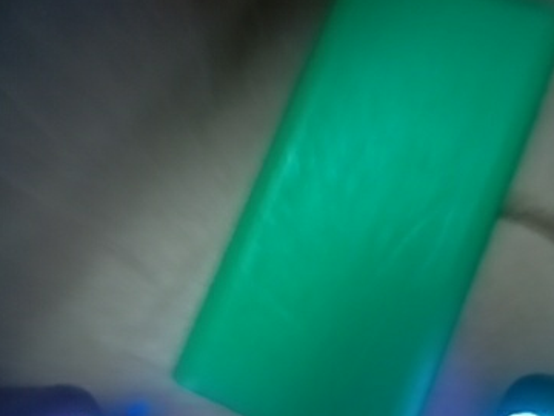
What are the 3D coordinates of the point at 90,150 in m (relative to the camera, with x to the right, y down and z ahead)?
(-0.036, -0.011, 0.098)

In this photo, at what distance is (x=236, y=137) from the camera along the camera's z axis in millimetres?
95

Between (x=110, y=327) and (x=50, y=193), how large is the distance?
1.13 inches

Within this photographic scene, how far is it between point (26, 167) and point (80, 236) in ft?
0.062

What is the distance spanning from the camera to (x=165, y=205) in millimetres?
93

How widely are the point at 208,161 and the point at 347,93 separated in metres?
0.028

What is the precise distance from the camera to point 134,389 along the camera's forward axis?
8.5 centimetres

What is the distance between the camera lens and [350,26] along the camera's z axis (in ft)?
0.313

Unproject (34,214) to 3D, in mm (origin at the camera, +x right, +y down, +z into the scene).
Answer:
(-46, 1, 96)

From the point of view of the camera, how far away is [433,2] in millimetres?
94

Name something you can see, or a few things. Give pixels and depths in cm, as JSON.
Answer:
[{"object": "block", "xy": [383, 199], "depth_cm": 8.5}]

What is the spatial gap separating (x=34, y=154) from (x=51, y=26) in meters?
0.029

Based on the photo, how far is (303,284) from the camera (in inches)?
3.30

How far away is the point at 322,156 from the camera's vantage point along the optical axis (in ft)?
0.293

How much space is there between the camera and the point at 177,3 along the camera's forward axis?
104 millimetres
